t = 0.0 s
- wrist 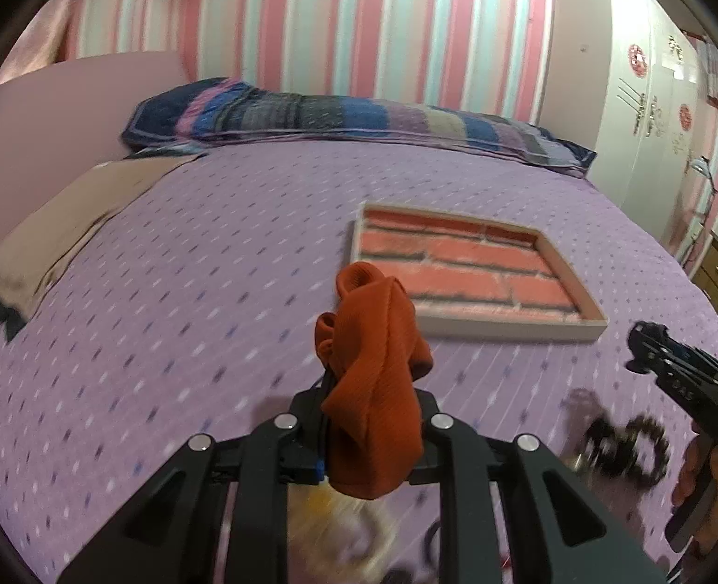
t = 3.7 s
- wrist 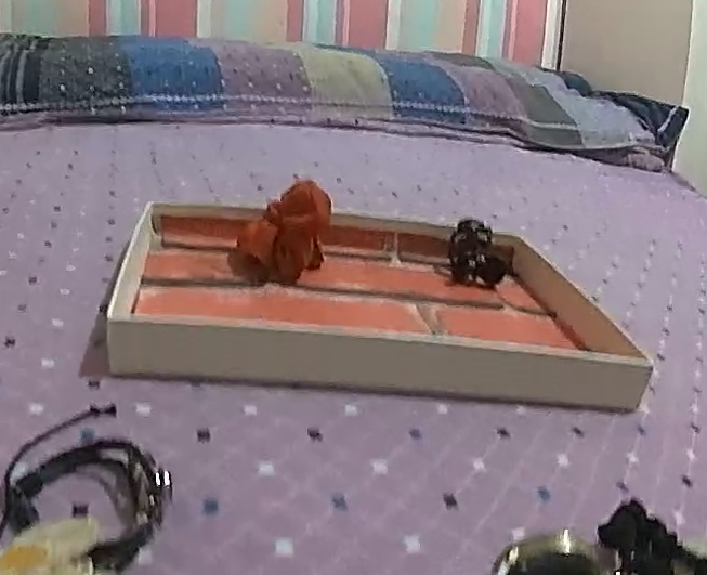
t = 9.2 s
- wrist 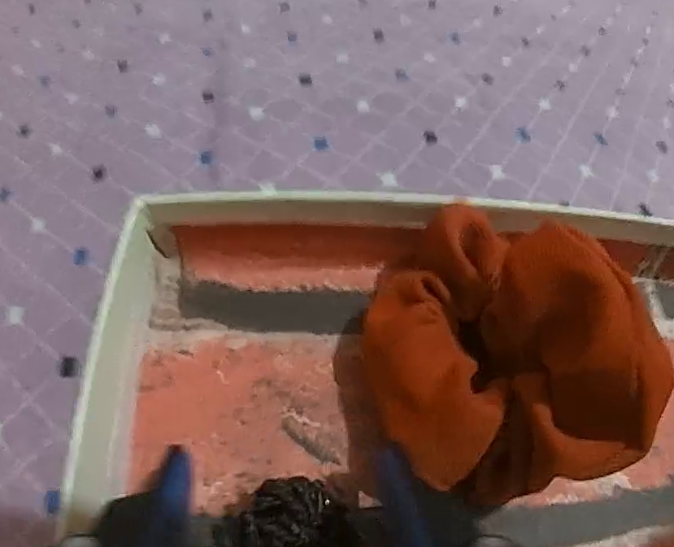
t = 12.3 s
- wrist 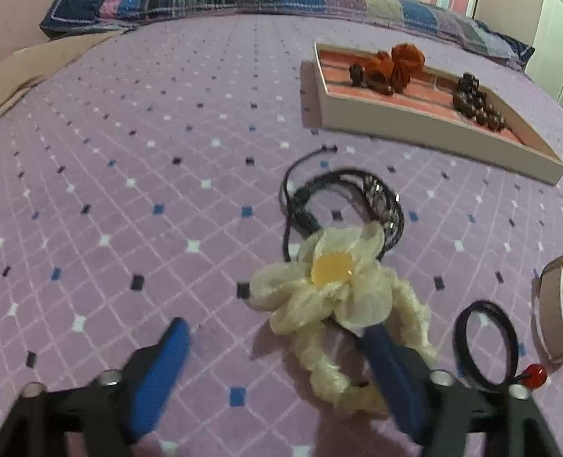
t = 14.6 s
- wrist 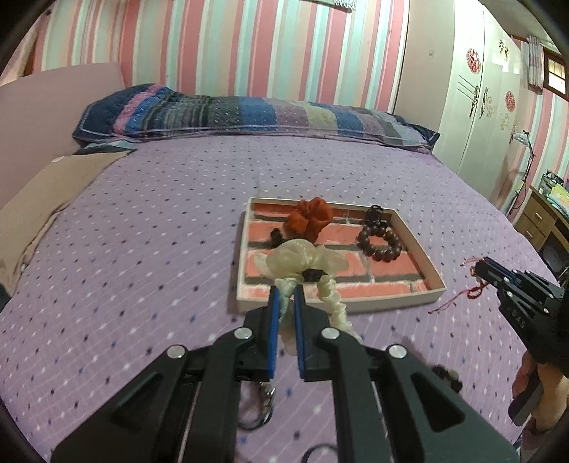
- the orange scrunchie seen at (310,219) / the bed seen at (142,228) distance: 32.8 centimetres
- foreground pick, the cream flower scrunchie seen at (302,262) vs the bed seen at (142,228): The cream flower scrunchie
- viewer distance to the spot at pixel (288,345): 11.2 centimetres
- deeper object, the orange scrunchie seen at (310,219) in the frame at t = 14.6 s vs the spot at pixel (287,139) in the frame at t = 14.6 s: The spot at pixel (287,139) in the frame at t = 14.6 s
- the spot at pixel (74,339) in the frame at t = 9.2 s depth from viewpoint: 16.4 centimetres
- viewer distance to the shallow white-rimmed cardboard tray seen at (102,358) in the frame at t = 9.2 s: 12.7 centimetres
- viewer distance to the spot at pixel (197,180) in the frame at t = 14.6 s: 54.6 centimetres
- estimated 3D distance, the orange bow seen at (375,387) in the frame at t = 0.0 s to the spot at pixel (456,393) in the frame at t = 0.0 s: 19.2 centimetres
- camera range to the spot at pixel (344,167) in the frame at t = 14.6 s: 71.7 centimetres
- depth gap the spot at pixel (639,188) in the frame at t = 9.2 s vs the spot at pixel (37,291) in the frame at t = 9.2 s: 5.6 centimetres
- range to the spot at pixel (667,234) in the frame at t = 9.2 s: 17.8 centimetres
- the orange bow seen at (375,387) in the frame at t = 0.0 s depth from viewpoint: 6.8 centimetres
